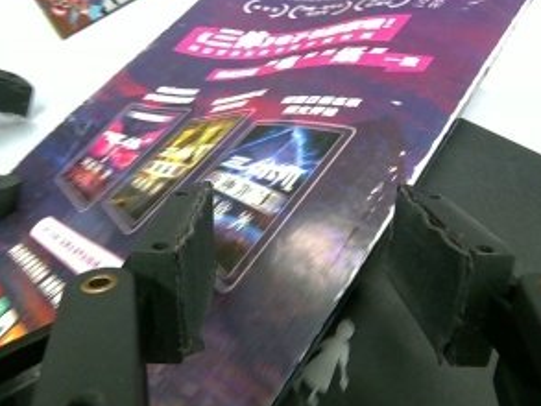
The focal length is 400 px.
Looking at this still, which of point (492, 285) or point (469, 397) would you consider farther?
point (469, 397)

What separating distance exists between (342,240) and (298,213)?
2.0 cm

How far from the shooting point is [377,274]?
114mm

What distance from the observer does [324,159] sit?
146 millimetres

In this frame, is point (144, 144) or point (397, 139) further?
point (144, 144)

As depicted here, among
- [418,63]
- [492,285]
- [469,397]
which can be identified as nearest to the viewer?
[492,285]

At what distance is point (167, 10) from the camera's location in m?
0.280

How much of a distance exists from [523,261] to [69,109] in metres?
0.239

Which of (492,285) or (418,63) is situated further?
(418,63)

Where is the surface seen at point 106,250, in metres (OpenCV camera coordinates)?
(-0.064, 0.018, 0.156)

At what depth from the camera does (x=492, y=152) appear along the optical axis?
5.61 inches

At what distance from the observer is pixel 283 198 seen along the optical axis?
0.451 ft

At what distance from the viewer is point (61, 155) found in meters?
0.203

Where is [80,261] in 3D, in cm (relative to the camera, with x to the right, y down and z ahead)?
(-7.5, 2.3, 15.7)

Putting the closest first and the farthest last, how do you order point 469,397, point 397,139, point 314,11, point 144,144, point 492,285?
point 492,285, point 469,397, point 397,139, point 144,144, point 314,11

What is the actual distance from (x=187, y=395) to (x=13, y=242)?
118 millimetres

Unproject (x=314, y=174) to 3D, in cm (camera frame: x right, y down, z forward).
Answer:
(1.5, -1.0, 13.9)

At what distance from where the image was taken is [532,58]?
8.62 inches

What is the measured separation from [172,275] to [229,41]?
0.600 feet

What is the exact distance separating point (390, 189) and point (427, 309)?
45 mm

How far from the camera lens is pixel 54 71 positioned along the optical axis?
10.10 inches

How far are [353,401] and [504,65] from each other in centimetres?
19.9

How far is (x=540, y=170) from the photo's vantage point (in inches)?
5.37
